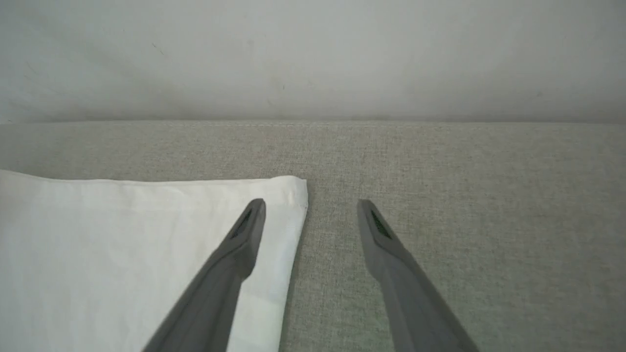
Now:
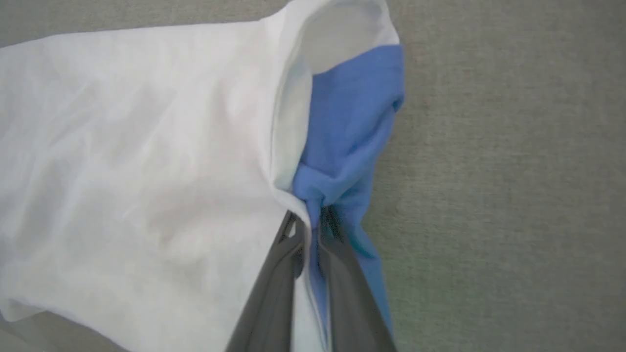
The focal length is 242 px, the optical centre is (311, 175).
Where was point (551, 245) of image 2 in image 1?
out of view
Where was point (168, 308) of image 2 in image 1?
out of view
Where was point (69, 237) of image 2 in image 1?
out of view
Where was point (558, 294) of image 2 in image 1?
out of view
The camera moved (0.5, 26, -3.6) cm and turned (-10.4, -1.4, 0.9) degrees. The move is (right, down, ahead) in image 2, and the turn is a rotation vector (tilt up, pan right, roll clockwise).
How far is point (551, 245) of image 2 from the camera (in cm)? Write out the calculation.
Match in image 1: out of view, so can't triangulate
Depth by eye: about 10.7 cm
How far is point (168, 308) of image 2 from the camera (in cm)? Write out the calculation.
Match in image 1: out of view, so can't triangulate
Depth by eye: about 14.3 cm
